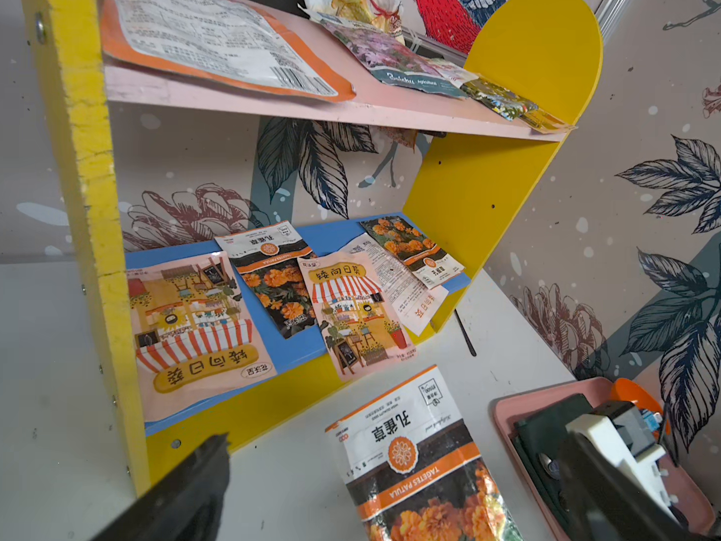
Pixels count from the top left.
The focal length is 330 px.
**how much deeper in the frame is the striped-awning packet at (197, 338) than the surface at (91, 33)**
Approx. 23.0 centimetres.

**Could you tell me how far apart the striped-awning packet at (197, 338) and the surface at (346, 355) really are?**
Approx. 15.4 centimetres.

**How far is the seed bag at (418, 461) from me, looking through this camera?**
Approx. 25.4 centimetres.

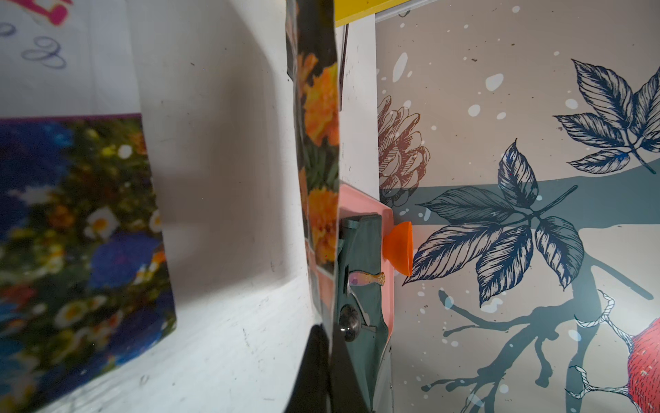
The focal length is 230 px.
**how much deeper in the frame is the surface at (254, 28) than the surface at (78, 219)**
Approx. 8.5 centimetres.

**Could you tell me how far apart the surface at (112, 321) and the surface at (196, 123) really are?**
Approx. 8.8 centimetres.

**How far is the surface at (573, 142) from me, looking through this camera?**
Approx. 43.7 centimetres.

